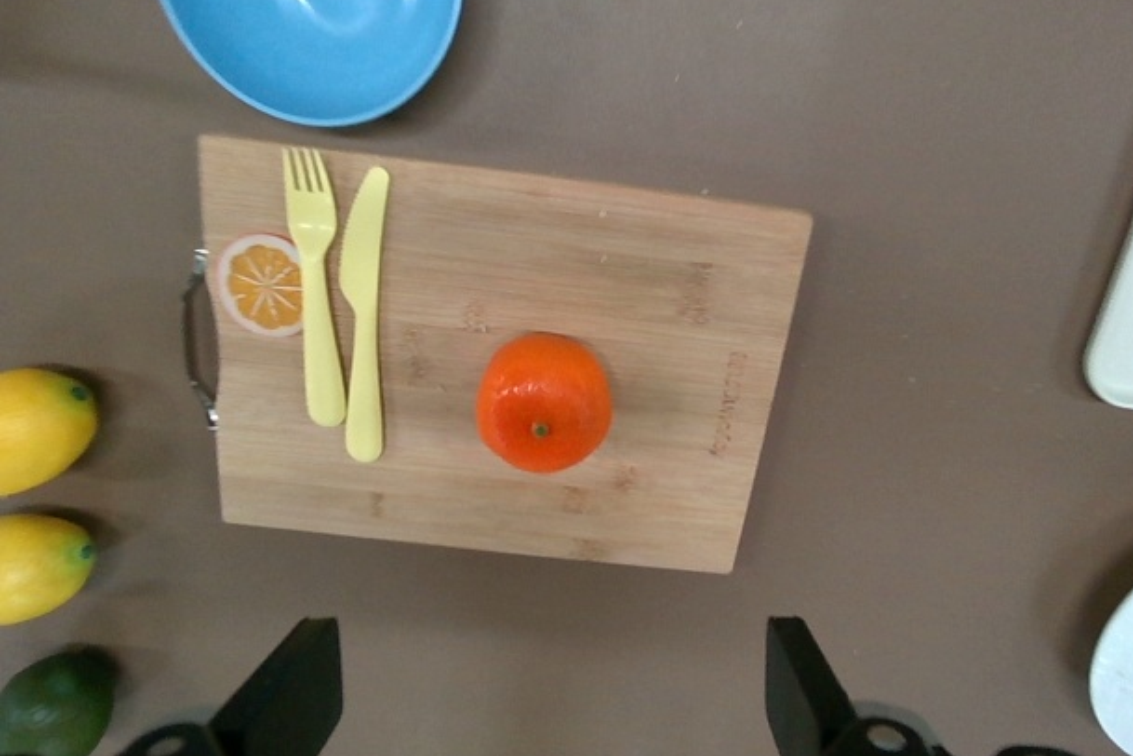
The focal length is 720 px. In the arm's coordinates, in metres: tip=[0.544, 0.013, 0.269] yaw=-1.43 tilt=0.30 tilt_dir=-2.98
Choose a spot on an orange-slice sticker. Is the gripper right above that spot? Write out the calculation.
Orange-slice sticker: at (259, 283)
Spot straight below the gripper: (578, 292)
Error right in the image ~ -0.178 m
Error up in the image ~ 0.010 m
Image right, in the arm's axes = (cos(yaw), sin(yaw)) = (cos(-1.43), sin(-1.43)) = (0.140, -0.990)
Image up, in the arm's axes = (-sin(yaw), cos(yaw)) = (0.990, 0.140)
Move = error right * image right + error up * image up = -0.178 * (0.140, -0.990) + 0.010 * (0.990, 0.140) = (-0.015, 0.178) m
New position = tip + move = (0.544, 0.013) + (-0.015, 0.178) = (0.529, 0.191) m
Distance to move = sqrt((-0.015)**2 + 0.178**2) = 0.179 m
Lined up (within 0.02 m)? 0.179 >= 0.02, so no
